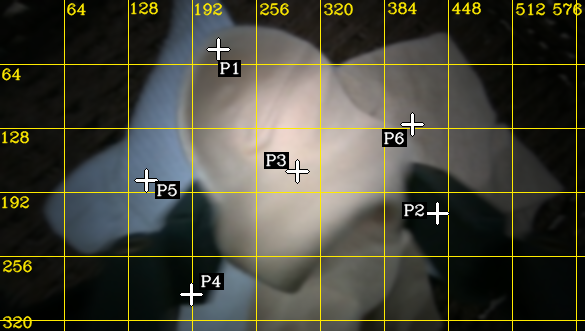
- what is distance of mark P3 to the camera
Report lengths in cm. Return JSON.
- {"result_cm": 8.5}
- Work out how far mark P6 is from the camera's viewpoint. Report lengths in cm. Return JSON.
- {"result_cm": 13.4}
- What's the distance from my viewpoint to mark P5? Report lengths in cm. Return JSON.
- {"result_cm": 11.2}
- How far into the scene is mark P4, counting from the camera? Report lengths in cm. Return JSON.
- {"result_cm": 7.0}
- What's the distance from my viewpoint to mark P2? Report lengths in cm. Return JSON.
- {"result_cm": 7.8}
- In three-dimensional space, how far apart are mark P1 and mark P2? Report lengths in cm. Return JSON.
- {"result_cm": 7.0}
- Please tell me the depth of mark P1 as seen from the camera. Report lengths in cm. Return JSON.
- {"result_cm": 7.6}
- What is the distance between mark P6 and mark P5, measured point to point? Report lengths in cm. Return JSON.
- {"result_cm": 11.4}
